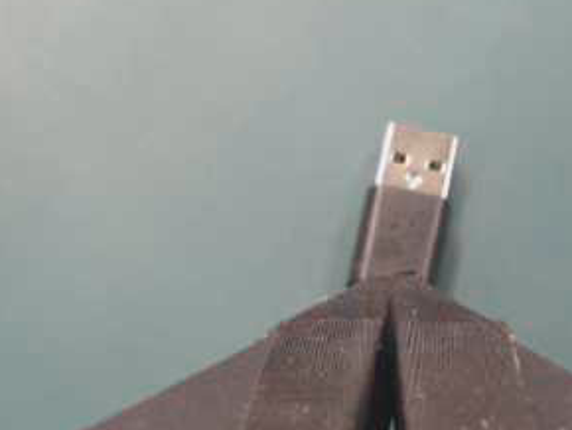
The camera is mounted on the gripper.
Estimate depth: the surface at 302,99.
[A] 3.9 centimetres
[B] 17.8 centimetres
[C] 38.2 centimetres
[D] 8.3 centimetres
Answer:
B
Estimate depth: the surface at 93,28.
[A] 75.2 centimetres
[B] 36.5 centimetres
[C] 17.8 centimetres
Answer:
C
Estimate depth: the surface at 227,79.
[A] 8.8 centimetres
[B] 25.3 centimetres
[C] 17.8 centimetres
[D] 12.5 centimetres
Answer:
C
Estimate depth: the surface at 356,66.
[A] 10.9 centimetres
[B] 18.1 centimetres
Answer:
B
